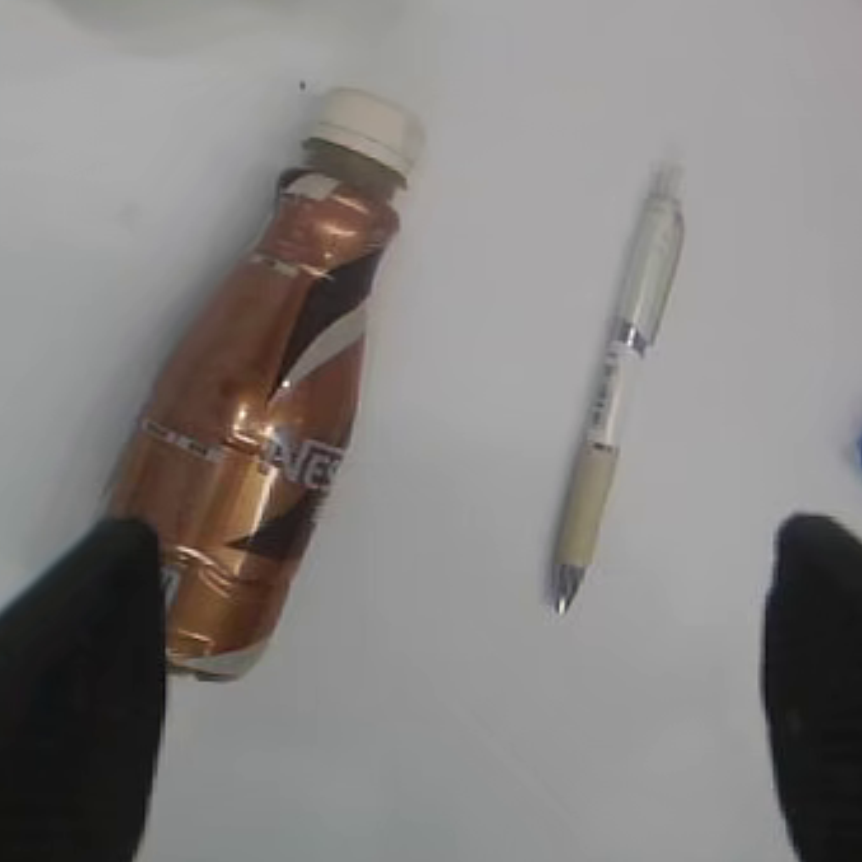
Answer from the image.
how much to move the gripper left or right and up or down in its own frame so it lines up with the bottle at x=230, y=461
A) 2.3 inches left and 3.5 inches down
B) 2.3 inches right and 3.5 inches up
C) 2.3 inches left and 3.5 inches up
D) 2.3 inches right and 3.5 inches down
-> A
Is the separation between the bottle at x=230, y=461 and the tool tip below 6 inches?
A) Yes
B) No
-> B
